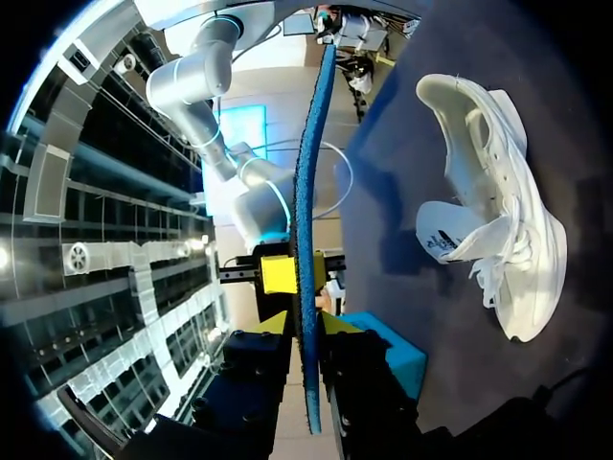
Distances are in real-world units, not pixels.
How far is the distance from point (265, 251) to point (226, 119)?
75.07 inches

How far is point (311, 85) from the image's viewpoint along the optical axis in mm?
2163

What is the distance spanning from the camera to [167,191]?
3954mm

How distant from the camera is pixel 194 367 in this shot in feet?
13.46

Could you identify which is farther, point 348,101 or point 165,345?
point 165,345

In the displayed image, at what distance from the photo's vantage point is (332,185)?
213.3 centimetres

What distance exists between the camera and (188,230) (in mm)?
4968

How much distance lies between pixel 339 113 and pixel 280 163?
1.03m

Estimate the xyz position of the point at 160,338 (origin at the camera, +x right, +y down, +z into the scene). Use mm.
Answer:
(-3241, 2333, 3230)

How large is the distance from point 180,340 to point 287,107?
5.45m

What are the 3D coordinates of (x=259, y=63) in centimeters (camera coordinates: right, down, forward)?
(-67.2, -249.8, 212.0)

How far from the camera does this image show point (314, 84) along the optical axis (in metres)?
2.17

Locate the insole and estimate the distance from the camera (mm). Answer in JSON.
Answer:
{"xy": [308, 220], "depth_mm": 82}

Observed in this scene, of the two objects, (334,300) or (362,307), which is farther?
(334,300)

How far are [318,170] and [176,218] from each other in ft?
13.92

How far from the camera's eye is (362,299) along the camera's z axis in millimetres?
712

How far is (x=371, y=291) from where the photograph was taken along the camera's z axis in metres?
0.63

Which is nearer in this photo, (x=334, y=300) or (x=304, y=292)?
(x=304, y=292)

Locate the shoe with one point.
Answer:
(498, 220)
